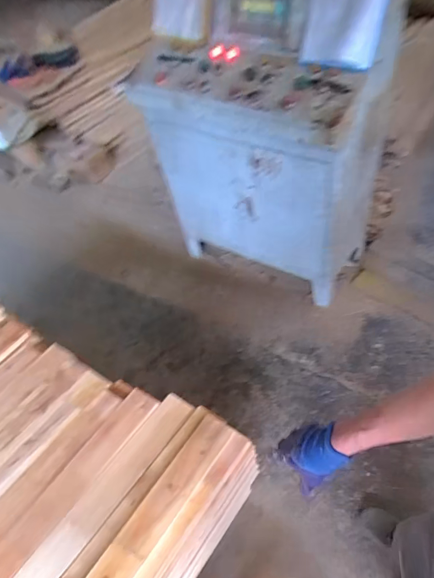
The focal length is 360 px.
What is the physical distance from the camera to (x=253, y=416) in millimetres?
1327

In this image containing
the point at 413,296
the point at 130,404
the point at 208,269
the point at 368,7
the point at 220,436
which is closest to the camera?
the point at 220,436

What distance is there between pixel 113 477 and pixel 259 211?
112.1 centimetres

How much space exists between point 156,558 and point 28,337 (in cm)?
73.7

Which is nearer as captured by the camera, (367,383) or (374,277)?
(367,383)

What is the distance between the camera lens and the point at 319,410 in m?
1.329

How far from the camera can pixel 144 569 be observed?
2.070 ft

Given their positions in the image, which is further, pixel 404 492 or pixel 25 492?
pixel 404 492

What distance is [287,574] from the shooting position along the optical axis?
0.967 m

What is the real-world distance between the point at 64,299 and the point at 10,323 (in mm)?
1115

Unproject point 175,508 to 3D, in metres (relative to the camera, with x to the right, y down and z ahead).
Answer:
(-0.085, 0.448, 0.686)

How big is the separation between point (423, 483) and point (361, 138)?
1.181 metres

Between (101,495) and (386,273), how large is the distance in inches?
63.89

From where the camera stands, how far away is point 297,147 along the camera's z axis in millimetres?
1209

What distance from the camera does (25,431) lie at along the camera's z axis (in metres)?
0.929

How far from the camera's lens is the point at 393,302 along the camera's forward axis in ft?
5.504

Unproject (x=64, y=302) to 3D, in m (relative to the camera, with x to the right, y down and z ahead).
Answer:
(-0.841, 0.110, 2.257)

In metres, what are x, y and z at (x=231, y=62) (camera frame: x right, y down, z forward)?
(0.072, -0.762, 1.458)

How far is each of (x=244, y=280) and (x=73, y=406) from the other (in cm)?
128.3

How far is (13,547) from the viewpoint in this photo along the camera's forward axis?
73.0 cm

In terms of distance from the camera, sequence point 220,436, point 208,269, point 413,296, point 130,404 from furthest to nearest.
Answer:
point 208,269
point 413,296
point 130,404
point 220,436

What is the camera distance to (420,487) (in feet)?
3.467

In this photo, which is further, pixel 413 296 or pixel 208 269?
pixel 208 269
